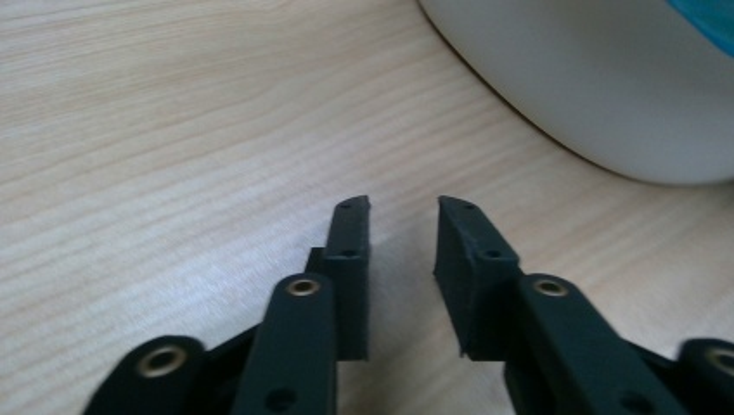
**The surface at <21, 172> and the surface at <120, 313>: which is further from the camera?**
surface at <21, 172>

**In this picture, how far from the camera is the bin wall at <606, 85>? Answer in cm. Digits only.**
11.0

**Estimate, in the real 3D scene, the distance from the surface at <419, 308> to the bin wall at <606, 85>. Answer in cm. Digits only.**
8.6

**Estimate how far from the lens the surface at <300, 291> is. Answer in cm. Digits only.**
7.1

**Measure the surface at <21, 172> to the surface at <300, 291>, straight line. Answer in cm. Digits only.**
11.6

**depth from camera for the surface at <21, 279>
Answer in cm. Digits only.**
10.5

